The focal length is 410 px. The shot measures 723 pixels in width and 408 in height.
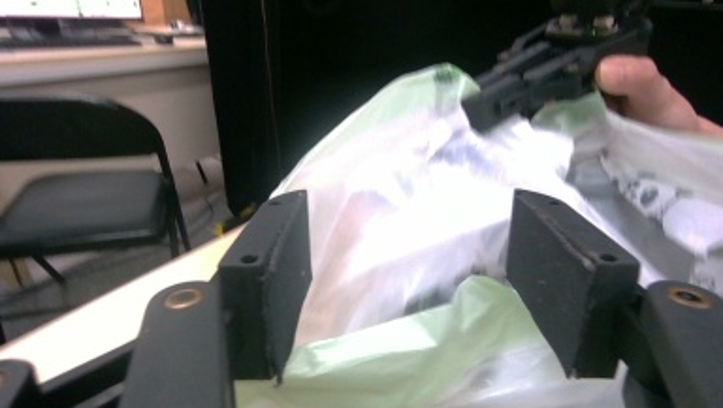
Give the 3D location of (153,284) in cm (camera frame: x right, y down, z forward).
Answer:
(-26.4, 10.3, 52.5)

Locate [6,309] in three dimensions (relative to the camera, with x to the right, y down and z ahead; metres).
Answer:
(-1.133, 0.336, 1.332)

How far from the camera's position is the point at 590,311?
7.0cm

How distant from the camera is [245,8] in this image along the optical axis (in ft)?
4.521

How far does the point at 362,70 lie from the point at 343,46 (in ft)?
0.386

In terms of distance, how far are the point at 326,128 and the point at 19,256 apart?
103.8 centimetres

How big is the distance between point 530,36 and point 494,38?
3.214 feet

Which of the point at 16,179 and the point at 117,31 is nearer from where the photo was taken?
the point at 16,179

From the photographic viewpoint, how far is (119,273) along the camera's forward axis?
1.521 m

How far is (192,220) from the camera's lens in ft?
6.168

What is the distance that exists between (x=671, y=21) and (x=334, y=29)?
102.0 cm

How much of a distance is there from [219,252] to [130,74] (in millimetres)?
1183

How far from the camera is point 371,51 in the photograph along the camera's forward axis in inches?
55.74

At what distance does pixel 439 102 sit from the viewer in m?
0.235

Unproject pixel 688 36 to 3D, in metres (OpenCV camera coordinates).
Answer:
(0.759, -0.390, 0.915)

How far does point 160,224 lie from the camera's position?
1.108 m

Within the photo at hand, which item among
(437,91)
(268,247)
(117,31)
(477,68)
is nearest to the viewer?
(268,247)

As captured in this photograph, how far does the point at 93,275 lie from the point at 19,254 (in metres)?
0.546

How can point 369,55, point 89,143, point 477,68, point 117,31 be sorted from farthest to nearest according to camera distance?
point 117,31, point 369,55, point 477,68, point 89,143

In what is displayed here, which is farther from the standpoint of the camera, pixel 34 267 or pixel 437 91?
pixel 34 267

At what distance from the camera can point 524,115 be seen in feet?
0.791

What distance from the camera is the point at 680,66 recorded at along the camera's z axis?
94.3 cm

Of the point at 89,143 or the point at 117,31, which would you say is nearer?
the point at 89,143
